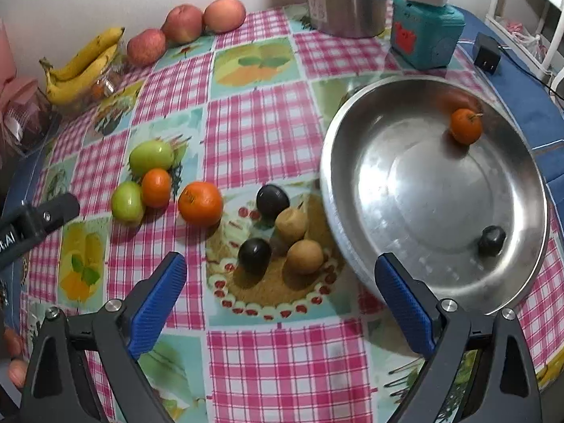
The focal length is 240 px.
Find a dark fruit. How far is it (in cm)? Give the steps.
Pixel: (272, 200)
Endpoints: (260, 213), (282, 189)
Apparent span = √((282 - 260)² + (213 - 189)²) = 33 px
Real span ≈ 2.6 cm
Depth = focal length · real span / apparent span = 240 · 2.6 / 33 = 18.9 cm
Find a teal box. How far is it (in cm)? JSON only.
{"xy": [426, 34], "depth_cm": 19.9}
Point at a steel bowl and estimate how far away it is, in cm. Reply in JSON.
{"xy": [401, 189], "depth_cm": 19.2}
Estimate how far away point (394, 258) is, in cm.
9.7
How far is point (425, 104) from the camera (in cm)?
21.5
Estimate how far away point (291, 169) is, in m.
0.219
